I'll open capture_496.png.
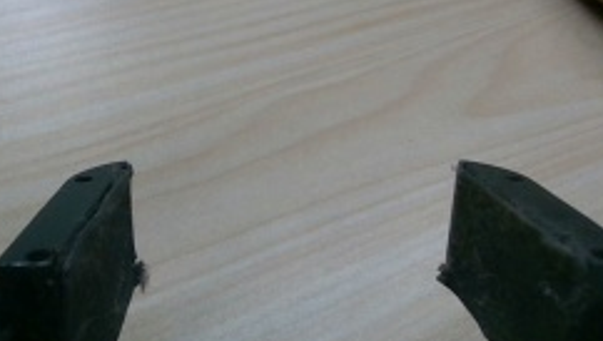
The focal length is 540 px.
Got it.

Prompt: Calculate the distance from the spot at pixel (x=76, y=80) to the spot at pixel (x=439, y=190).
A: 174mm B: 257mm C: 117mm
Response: C: 117mm

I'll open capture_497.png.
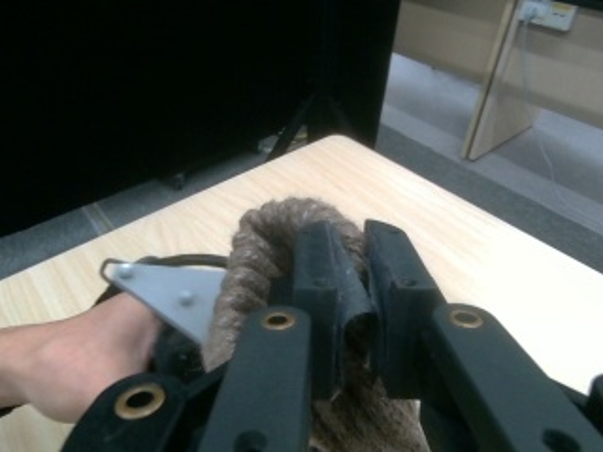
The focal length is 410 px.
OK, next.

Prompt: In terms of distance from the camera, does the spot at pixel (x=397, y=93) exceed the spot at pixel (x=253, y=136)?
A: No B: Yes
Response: B: Yes

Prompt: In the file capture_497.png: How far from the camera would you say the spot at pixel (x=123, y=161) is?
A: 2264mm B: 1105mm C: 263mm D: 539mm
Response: B: 1105mm

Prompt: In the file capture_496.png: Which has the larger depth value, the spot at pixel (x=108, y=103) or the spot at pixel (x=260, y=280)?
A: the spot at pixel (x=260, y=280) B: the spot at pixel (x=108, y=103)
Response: B: the spot at pixel (x=108, y=103)

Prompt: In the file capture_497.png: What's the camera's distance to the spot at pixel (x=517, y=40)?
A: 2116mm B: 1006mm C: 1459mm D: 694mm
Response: C: 1459mm

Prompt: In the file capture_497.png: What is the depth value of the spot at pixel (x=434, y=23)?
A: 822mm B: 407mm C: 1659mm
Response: C: 1659mm

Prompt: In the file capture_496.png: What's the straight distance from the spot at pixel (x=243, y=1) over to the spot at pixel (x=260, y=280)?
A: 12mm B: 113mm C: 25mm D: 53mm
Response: B: 113mm

